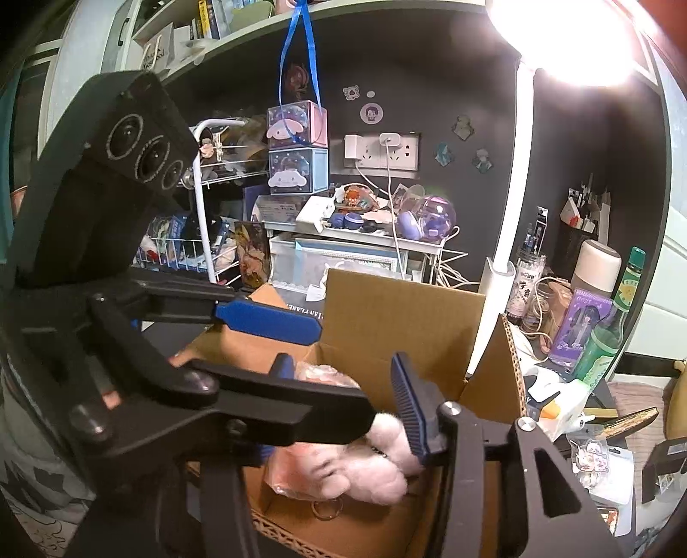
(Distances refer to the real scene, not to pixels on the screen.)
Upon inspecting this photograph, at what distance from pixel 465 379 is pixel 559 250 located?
0.406 metres

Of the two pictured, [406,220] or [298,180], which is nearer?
[406,220]

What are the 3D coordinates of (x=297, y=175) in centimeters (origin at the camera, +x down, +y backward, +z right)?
(-20.0, -42.5, -7.9)

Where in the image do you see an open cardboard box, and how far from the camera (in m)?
(404, 309), 0.205 m

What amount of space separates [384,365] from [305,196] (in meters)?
0.338

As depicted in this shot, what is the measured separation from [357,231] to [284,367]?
0.342 meters

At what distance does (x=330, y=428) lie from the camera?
0.068 meters

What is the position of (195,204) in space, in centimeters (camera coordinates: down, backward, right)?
(-27.5, -72.1, -47.3)

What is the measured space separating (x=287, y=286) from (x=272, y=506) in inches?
12.40

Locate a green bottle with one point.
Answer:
(609, 326)

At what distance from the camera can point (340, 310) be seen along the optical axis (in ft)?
0.744

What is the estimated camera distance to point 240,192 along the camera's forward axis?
2.087ft

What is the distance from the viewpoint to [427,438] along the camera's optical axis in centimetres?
6.7

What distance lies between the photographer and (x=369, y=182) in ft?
1.748

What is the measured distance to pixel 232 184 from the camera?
0.632 m

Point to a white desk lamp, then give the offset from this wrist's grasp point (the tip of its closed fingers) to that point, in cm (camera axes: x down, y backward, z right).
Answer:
(497, 274), offset (-6.1, -21.9, 23.2)

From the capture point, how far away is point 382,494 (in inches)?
6.26

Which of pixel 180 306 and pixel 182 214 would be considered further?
pixel 182 214

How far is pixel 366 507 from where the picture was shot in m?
0.174
